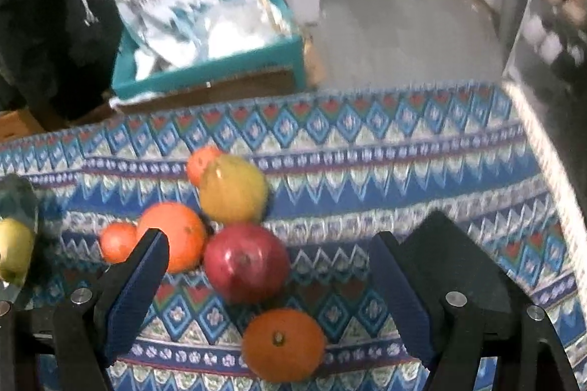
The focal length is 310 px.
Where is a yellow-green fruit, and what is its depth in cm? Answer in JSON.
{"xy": [234, 191], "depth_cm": 25.3}
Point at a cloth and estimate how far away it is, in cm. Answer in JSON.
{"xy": [362, 164], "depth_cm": 32.5}
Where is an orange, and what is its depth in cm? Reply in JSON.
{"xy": [281, 342], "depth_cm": 19.0}
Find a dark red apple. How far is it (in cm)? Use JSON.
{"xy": [245, 263], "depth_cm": 22.6}
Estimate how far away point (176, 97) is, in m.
0.532
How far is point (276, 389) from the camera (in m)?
0.201
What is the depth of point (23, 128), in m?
0.792
